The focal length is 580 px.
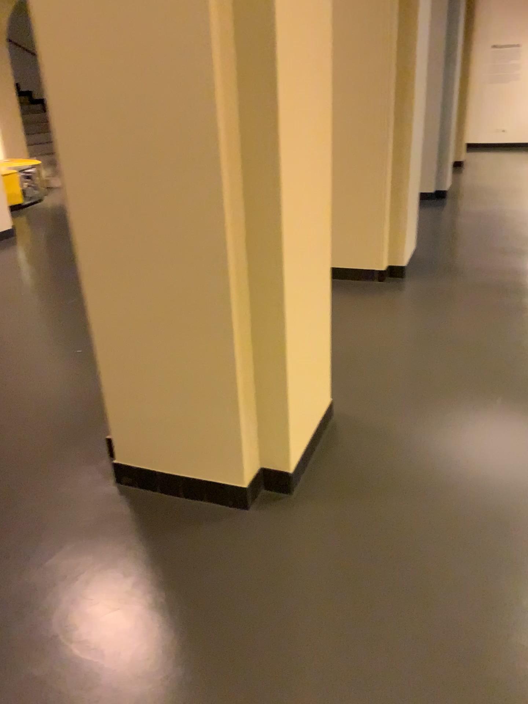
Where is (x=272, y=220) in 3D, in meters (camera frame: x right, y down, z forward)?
(0.03, -0.37, 1.73)

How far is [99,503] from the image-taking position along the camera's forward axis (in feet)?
7.04

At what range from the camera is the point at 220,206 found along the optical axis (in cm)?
165

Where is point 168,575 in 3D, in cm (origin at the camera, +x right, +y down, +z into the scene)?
(-29, 72, 180)

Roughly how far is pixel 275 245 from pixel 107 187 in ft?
1.78

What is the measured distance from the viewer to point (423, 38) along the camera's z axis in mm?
3797

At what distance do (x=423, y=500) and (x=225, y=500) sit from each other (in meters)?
0.71

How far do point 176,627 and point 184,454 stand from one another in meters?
0.61

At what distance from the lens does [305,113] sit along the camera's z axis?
1.81m

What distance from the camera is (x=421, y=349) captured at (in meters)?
3.23

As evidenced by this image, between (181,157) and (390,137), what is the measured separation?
9.07ft

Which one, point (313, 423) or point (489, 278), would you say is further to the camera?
point (489, 278)

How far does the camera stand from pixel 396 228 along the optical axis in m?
4.25

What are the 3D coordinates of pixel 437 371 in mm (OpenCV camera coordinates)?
(891, 138, 2971)

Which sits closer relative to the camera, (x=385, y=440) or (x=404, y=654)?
(x=404, y=654)

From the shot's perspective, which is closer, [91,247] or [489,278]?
[91,247]

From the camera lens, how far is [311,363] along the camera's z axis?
2174 mm

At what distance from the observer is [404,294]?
4.08 meters

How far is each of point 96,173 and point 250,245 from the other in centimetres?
52

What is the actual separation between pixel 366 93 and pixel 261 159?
2.58 metres

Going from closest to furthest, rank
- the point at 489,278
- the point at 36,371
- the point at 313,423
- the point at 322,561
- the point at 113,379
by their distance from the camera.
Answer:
the point at 322,561 → the point at 113,379 → the point at 313,423 → the point at 36,371 → the point at 489,278

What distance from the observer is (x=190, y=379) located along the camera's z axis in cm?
195

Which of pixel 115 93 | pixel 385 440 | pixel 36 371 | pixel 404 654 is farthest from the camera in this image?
pixel 36 371
